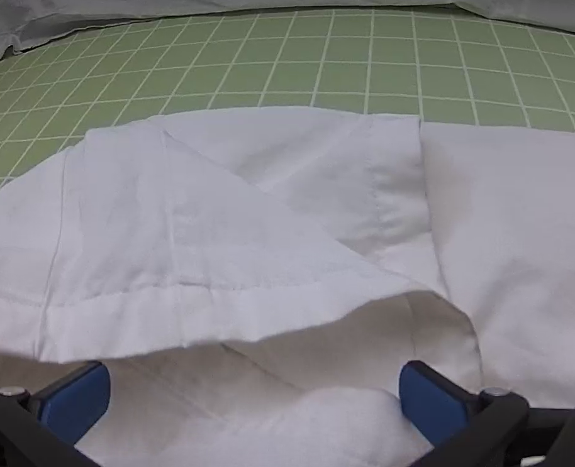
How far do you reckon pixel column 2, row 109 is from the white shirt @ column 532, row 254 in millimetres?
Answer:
475 mm
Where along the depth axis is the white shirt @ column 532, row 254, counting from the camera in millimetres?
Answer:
185 mm
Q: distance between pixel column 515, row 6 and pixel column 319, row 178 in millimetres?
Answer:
331 mm
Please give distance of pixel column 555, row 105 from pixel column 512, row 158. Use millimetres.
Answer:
116 mm
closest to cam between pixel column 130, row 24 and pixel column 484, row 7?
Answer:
Pixel column 484, row 7
